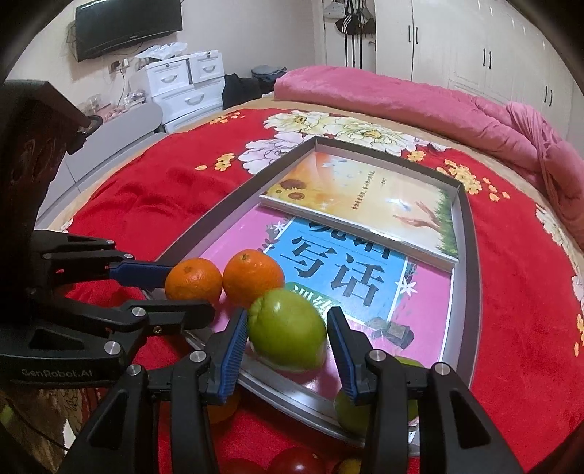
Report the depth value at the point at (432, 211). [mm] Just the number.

211

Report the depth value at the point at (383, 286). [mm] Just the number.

161

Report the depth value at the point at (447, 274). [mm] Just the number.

164

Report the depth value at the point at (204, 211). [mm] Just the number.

237

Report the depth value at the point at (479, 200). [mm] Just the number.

226

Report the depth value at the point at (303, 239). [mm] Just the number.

197

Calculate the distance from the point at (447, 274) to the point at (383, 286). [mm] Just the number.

70

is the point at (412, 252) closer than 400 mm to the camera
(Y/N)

Y

